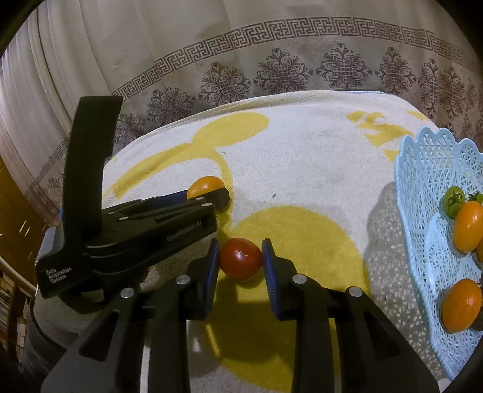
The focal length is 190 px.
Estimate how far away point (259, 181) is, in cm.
20.6
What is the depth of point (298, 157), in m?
0.209
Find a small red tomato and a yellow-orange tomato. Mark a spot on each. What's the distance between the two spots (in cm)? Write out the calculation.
Small red tomato: at (240, 258), depth ≈ 11.0 cm
Yellow-orange tomato: at (205, 184), depth ≈ 18.6 cm
Gap across the image ≈ 6.2 cm
Depth gap = 18.6 − 11.0 = 7.6 cm
Straight-line distance = √(gap across the image² + depth gap²) = √(6.2² + 7.6²) = 9.8 cm
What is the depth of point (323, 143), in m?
0.208
